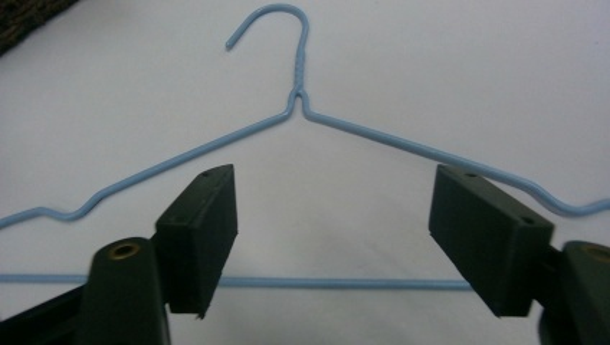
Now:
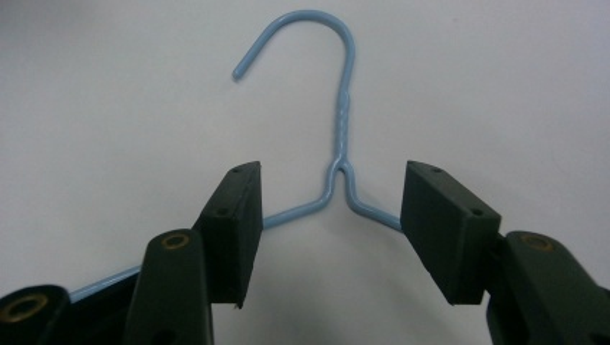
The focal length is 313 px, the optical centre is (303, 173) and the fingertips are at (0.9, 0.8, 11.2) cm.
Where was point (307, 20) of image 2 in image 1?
[277, 11]
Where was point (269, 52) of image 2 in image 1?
[252, 31]
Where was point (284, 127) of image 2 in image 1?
[260, 74]
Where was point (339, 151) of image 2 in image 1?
[297, 82]
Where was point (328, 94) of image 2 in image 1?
[291, 52]
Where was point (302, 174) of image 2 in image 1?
[272, 100]
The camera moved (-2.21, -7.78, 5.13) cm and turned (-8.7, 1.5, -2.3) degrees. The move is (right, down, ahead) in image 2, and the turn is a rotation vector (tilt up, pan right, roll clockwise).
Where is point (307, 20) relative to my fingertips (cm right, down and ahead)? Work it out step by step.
In image 1: (277, 11)
Lens distortion: small
Without the rotation = (277, 11) rotated by (8.7, -1.5, 2.3) degrees = (274, -57)
Shift in y = -57 − 20 = -77 px
Pixels from centre = -57 − 173 = -230 px
Depth = (focal length × move down − pixels from centre × move ahead) ÷ shift = (313 × (-7.78) − (-230) × 5.13) ÷ (-77) = (-2435.14 − (-1179.9)) ÷ (-77) = -1255.24 ÷ (-77) = 16.3 cm
Right of the camera = (x − centre x) × depth ÷ focal length = (307 − 303) × 16.3 ÷ 313 = 0.2 cm
Down from the camera = (y − centre y) × depth ÷ focal length = (20 − 173) × 16.3 ÷ 313 = -8.0 cm
Offset = (right, down, depth) − fingertips = (0.2, -8.0, 16.3) − (0.9, 0.8, 11.2) = (-0.7, -8.8, 5.1) cm
Is that point where the fingertips would close? no
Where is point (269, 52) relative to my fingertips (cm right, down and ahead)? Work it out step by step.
In image 1: (252, 31)
Lens distortion: small
Without the rotation = (252, 31) rotated by (8.7, -1.5, 2.3) degrees = (246, -34)
Shift in y = -34 − 52 = -86 px
Pixels from centre = -34 − 173 = -207 px
Depth = (focal length × move down − pixels from centre × move ahead) ÷ shift = (313 × (-7.78) − (-207) × 5.13) ÷ (-86) = (-2435.14 − (-1061.91)) ÷ (-86) = -1373.23 ÷ (-86) = 16.0 cm
Right of the camera = (x − centre x) × depth ÷ focal length = (269 − 303) × 16.0 ÷ 313 = -1.7 cm
Down from the camera = (y − centre y) × depth ÷ focal length = (52 − 173) × 16.0 ÷ 313 = -6.2 cm
Offset = (right, down, depth) − fingertips = (-1.7, -6.2, 16.0) − (0.9, 0.8, 11.2) = (-2.6, -7.0, 4.8) cm
Is that point where the fingertips would close? no
